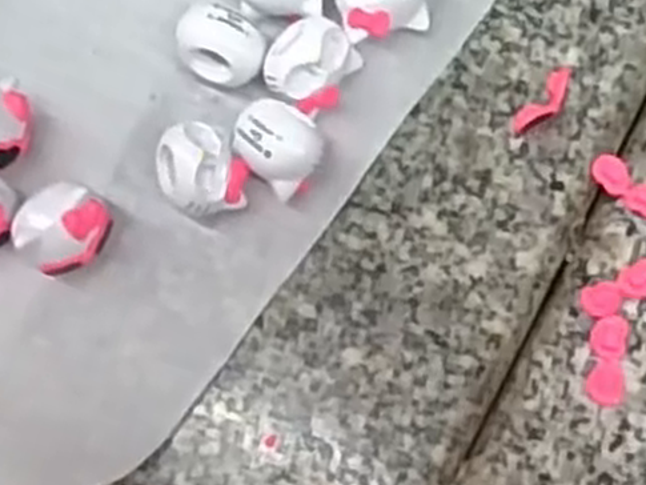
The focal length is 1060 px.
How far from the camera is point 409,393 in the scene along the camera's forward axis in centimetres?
29.3

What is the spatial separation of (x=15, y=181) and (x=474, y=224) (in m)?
0.13

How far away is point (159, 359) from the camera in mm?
300

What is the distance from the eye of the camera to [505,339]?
11.59 inches

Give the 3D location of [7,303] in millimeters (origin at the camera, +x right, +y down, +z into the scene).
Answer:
(-89, 17, 308)

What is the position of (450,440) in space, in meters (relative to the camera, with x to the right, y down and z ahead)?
(0.035, 0.054, 0.289)

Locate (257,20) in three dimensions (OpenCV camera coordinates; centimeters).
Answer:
(-1.9, -6.6, 32.1)

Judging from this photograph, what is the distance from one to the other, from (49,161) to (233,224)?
0.06 metres

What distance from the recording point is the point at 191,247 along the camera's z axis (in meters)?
0.31

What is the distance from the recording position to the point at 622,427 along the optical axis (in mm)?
289

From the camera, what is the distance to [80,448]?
11.42 inches

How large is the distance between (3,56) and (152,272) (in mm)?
80

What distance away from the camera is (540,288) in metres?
0.30

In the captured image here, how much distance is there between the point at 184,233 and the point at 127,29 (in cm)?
6.6

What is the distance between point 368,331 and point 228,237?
1.93 inches

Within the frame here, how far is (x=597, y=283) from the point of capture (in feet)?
0.98

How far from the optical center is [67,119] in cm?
31.9
